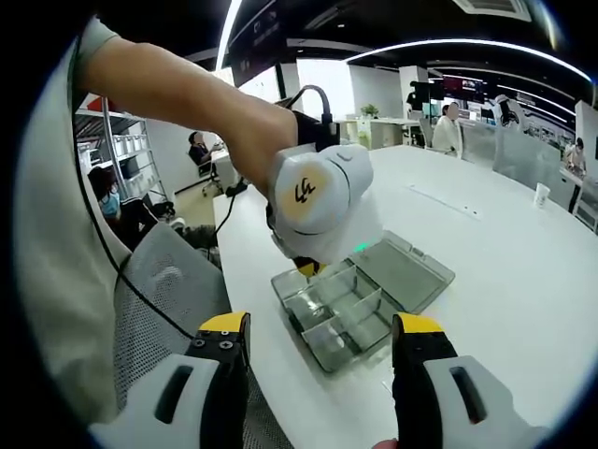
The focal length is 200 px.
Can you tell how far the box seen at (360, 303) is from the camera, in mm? 219 mm
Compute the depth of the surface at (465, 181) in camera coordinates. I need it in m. 0.578 m
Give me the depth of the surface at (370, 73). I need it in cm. 414.8 cm
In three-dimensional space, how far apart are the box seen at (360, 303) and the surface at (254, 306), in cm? 17.3 cm
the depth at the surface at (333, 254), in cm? 12.1 cm
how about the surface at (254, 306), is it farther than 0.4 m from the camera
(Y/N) N
